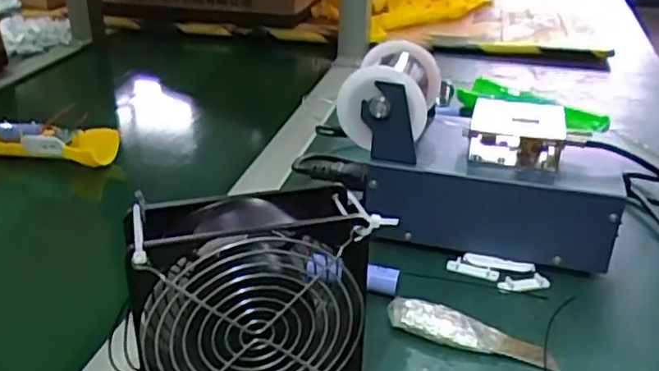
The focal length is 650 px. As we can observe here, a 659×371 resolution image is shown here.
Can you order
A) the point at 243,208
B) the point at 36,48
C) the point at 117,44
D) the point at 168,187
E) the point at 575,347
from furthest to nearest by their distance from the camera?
the point at 168,187 → the point at 117,44 → the point at 36,48 → the point at 575,347 → the point at 243,208

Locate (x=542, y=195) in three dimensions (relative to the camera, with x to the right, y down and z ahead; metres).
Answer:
(0.149, 0.007, 0.462)

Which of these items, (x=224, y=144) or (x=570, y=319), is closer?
(x=570, y=319)

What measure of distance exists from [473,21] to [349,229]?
84.3cm

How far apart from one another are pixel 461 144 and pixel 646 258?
0.17m

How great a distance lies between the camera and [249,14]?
1034 millimetres

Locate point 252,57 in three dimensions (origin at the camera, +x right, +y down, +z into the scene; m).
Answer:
(-0.127, -0.212, 1.062)

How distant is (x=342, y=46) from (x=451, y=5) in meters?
0.25

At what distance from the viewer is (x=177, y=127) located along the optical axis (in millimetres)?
1232

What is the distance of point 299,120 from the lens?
738 millimetres

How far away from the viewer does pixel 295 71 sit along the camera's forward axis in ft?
3.66

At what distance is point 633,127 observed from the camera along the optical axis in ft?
2.42

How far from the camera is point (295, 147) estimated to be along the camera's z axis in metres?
0.73

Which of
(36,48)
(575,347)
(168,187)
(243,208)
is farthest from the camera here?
(168,187)

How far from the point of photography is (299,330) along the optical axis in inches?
13.38

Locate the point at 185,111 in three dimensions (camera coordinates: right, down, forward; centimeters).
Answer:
(-26.7, -13.8, 119.1)

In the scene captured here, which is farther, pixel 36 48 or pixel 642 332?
pixel 36 48

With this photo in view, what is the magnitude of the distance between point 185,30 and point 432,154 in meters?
0.69

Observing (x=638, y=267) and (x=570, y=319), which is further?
(x=638, y=267)

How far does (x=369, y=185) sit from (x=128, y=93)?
34.19 inches

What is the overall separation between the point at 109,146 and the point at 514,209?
40.3 cm

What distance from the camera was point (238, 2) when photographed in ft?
3.38

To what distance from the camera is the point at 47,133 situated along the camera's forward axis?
63.8 cm
